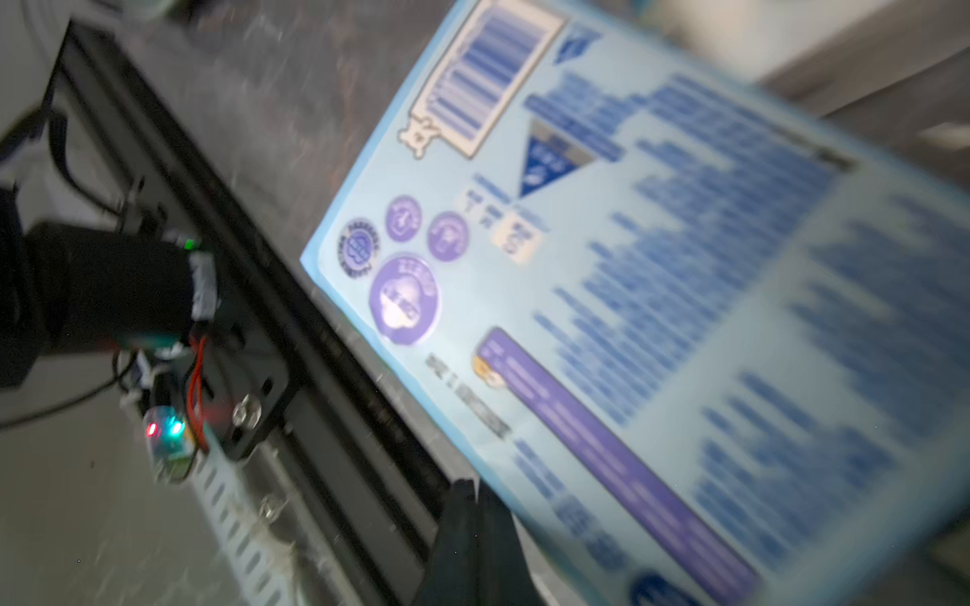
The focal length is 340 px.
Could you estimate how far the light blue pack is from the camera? 7.0 cm
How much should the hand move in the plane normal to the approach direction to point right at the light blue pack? right by 3.7 cm, then up by 5.9 cm
